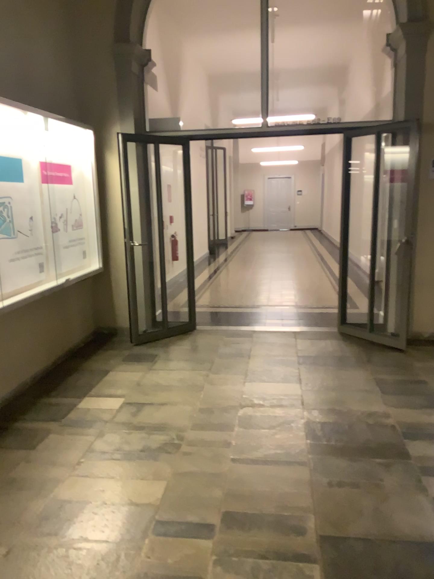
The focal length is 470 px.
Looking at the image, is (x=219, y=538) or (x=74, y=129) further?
(x=74, y=129)

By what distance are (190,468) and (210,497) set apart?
30 cm

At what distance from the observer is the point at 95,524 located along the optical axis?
2.25m

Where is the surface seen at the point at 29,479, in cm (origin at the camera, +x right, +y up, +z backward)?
(-104, -109, -263)

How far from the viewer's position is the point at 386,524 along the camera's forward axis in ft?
7.11

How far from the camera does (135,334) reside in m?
4.97

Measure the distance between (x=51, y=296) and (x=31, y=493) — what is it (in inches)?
74.6

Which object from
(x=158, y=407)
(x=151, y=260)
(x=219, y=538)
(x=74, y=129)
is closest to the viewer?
(x=219, y=538)

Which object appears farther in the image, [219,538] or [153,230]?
[153,230]

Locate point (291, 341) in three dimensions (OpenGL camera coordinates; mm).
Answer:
(782, -604, -4898)

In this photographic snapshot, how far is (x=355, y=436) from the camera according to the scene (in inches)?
117

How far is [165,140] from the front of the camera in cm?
485

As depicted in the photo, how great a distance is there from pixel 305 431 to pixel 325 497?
27.1 inches

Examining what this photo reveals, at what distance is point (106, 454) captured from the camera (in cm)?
286

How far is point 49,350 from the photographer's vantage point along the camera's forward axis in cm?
414

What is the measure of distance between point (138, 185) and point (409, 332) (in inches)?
120

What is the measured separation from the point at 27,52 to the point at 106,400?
2.80m

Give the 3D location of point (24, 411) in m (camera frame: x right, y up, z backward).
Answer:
(-1.42, -0.95, -3.50)

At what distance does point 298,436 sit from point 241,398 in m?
0.67

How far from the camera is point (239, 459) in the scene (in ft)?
9.07

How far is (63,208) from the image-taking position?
4.20 metres

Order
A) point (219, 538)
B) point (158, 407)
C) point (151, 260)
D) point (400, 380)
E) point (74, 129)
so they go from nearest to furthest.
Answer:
point (219, 538), point (158, 407), point (400, 380), point (74, 129), point (151, 260)

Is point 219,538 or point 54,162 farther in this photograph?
point 54,162
